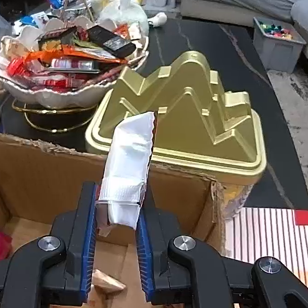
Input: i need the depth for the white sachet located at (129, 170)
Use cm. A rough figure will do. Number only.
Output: 10
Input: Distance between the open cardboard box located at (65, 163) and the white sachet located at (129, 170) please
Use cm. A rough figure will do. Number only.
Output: 15
